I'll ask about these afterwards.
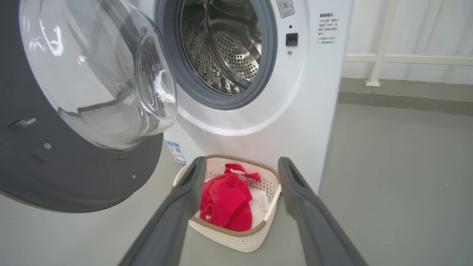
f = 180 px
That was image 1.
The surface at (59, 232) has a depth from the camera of 62.2cm.
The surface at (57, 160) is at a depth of 22.0cm.
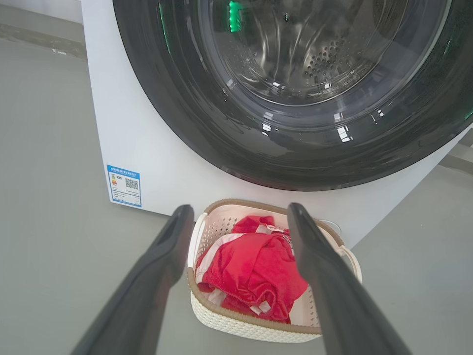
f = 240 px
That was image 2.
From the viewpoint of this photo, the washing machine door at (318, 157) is 40.5cm away.
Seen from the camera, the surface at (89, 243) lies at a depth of 45.6cm.
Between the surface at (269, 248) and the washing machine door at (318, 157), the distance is 18.3cm.
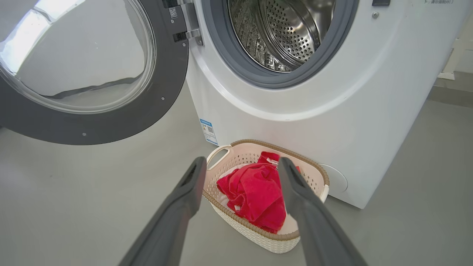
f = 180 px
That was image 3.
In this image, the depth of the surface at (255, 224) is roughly 44.2cm.
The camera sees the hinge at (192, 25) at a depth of 46.2cm.
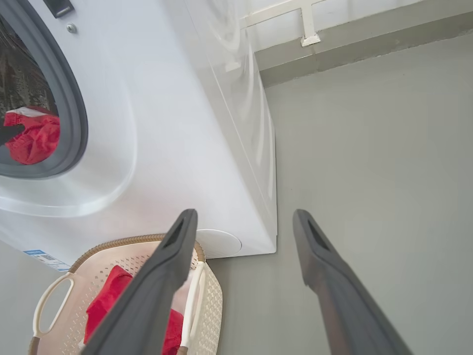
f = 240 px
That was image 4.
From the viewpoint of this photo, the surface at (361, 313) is 5.9cm away.
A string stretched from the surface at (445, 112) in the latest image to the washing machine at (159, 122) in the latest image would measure 70.1cm.
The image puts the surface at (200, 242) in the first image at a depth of 53.3cm.
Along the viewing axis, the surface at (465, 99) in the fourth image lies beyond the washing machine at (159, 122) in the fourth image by 34.0cm.
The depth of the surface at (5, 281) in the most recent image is 72.7cm.
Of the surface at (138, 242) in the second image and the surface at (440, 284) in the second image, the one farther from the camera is the surface at (440, 284) in the second image.
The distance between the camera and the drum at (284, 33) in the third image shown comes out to 69.0cm.
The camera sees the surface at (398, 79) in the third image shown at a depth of 27.0cm.
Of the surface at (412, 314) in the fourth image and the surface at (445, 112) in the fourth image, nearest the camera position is the surface at (412, 314) in the fourth image.
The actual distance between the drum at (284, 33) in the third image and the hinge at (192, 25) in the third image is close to 39.2cm.
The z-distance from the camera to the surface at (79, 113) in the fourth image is 29.5cm.
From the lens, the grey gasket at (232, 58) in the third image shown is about 47.3cm away.
